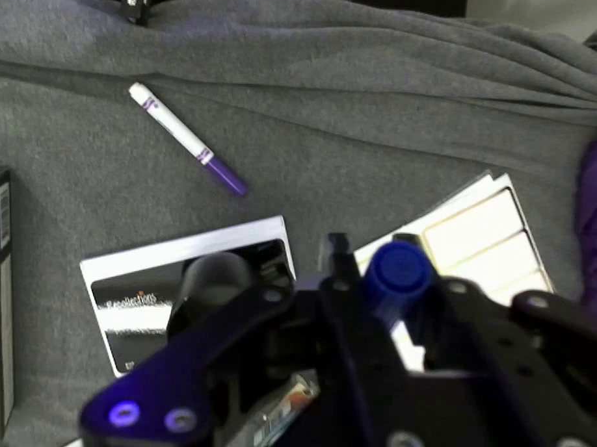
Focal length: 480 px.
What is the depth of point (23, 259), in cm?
44.9
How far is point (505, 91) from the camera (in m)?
0.449
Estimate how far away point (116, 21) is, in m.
0.387
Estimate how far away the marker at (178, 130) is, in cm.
42.2
